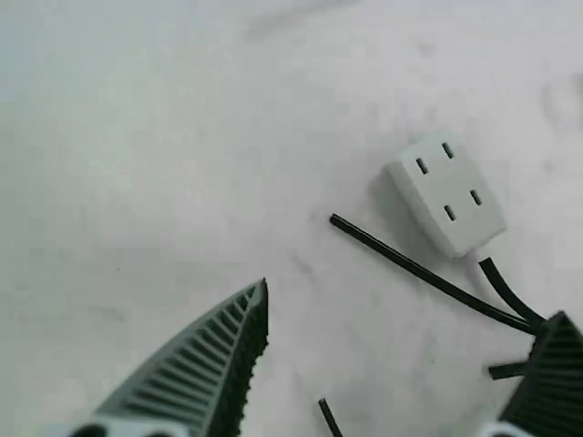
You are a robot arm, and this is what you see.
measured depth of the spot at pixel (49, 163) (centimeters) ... 17.5
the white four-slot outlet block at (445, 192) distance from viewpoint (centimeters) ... 15.7
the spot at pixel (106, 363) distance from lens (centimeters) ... 17.9
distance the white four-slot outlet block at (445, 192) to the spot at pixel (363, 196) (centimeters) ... 3.1
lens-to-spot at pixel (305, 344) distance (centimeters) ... 17.5
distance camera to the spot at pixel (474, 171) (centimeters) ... 15.7
